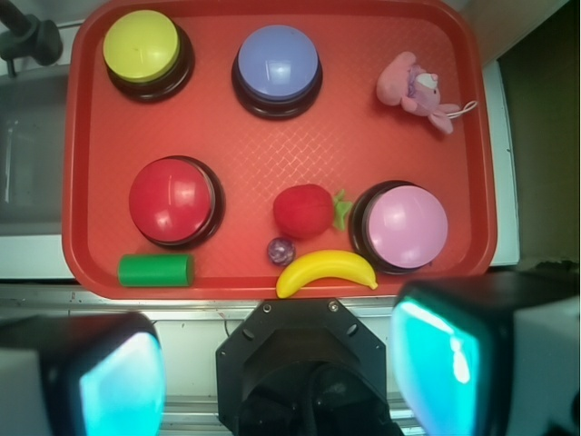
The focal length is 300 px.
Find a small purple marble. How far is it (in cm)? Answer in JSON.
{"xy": [280, 252], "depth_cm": 25.8}
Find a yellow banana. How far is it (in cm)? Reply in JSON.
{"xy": [327, 271], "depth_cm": 25.5}
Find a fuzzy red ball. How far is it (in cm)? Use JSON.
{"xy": [304, 209], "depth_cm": 24.3}
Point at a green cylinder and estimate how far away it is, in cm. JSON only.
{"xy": [156, 269], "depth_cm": 25.1}
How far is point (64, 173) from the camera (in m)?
0.269
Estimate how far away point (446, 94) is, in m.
0.289
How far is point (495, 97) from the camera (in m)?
0.290
